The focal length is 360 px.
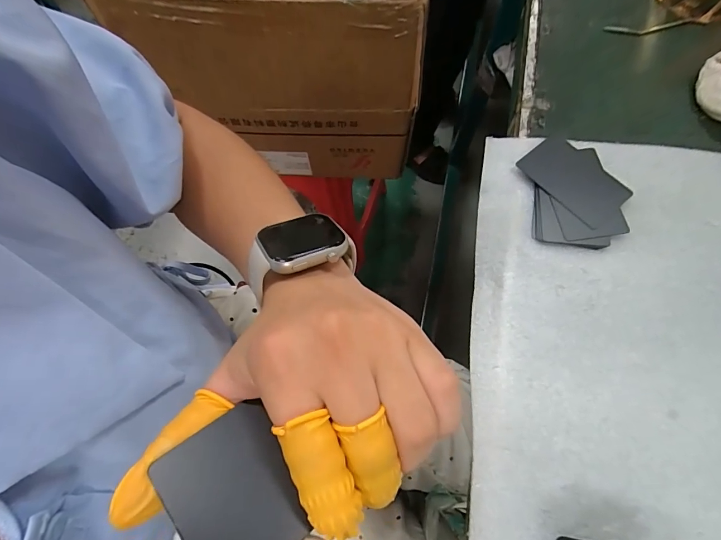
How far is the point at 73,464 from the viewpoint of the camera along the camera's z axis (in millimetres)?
168

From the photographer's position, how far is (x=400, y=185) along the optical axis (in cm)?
121.5

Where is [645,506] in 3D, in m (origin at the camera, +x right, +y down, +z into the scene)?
(0.183, 0.152, 0.234)

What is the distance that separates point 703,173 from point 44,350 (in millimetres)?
472

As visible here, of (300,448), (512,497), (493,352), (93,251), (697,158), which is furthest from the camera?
(697,158)

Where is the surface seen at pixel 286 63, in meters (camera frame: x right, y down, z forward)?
(-0.098, -0.273, 0.482)

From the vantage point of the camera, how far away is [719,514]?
0.23m

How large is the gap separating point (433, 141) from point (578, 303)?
0.97 m

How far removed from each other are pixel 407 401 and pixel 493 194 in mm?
246

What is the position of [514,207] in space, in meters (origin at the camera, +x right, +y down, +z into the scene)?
(0.133, -0.054, 0.315)

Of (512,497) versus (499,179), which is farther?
(499,179)

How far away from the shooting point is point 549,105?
0.35 metres

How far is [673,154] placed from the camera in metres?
0.32

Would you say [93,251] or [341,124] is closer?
[93,251]

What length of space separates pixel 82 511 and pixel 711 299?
42.4cm

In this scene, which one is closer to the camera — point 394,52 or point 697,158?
point 697,158

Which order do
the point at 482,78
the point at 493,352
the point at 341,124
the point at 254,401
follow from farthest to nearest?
the point at 482,78, the point at 341,124, the point at 493,352, the point at 254,401

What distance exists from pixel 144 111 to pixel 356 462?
226mm

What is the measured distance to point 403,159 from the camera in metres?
0.66

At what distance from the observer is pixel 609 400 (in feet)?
0.84

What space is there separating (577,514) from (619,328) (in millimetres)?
130

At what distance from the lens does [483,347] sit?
27.5 cm

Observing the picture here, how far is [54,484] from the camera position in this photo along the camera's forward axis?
162mm
